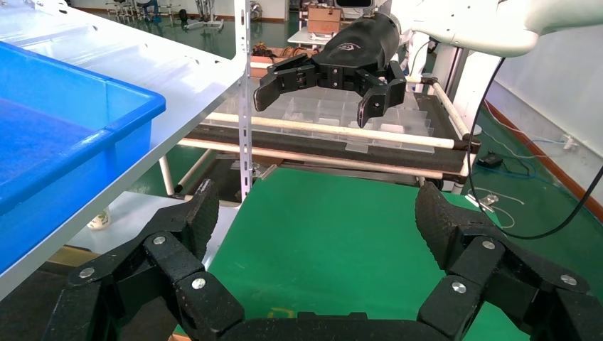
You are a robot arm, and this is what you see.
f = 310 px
Is the spot at (164, 128) or the spot at (311, 103) the nearer one? Answer: spot at (164, 128)
Depth reading at the spot at (587, 252), in inches? A rough figure will do. Digits only. Answer: 72
From where this photo was taken, how far away is the spot at (495, 209), in inches? A rough figure will do. Digits only. Answer: 83
Can you tell how far the spot at (28, 174) is from the camera, in inches? A rough figure will do. Digits only. Answer: 9
